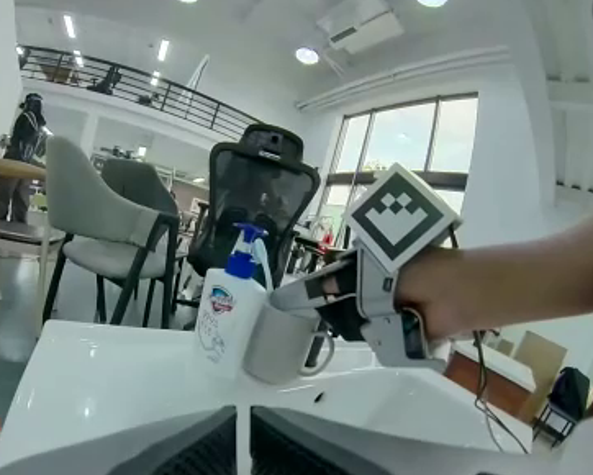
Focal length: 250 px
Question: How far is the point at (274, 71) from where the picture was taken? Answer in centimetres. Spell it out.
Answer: Five hundred ninety-three centimetres.

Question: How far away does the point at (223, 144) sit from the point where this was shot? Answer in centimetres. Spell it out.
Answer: One hundred eight centimetres.

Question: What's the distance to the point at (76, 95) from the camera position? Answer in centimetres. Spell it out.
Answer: Three hundred sixty-four centimetres.

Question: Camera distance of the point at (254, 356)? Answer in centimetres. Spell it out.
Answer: Twenty-six centimetres.

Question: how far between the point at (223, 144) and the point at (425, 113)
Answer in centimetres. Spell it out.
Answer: Five hundred fifteen centimetres.

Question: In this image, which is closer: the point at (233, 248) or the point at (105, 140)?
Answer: The point at (233, 248).

